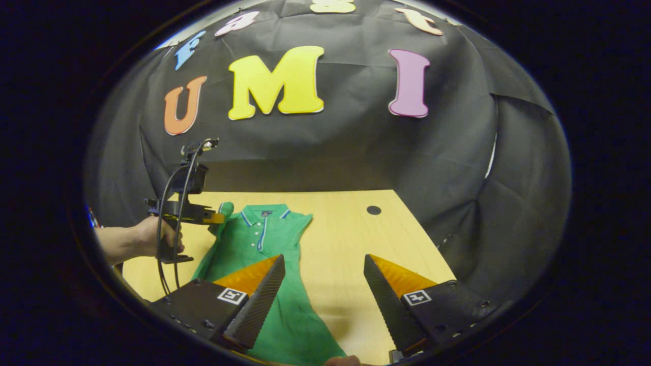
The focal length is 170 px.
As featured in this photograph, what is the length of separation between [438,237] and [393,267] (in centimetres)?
80.2

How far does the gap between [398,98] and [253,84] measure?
0.49m

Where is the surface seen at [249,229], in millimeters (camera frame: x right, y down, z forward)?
(-236, 146, 445)

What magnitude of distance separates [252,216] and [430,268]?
57.2 centimetres

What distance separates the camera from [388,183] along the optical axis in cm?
66.5

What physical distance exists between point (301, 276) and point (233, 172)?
19.87 inches

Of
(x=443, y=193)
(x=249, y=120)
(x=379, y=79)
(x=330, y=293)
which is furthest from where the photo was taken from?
(x=443, y=193)

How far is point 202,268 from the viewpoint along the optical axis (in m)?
0.27

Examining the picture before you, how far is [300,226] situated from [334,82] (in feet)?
1.72

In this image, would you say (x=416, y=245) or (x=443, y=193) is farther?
(x=443, y=193)

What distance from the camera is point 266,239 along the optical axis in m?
0.41

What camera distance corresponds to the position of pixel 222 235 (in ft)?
1.32

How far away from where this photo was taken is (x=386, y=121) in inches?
18.76

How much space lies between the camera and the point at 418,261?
1.140ft

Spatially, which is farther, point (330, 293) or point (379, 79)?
point (379, 79)

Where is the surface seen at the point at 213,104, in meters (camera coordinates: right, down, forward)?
(-0.429, -0.357, 0.421)

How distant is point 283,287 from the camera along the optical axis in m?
0.28

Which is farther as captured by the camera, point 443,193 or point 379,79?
point 443,193

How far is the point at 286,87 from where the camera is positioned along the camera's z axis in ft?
1.37

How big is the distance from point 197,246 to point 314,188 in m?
0.51

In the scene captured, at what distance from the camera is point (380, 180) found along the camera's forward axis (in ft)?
2.15

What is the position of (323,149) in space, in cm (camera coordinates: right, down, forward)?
(-1.2, -14.8, 53.8)

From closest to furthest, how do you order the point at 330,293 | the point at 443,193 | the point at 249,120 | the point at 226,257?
the point at 330,293 < the point at 226,257 < the point at 249,120 < the point at 443,193
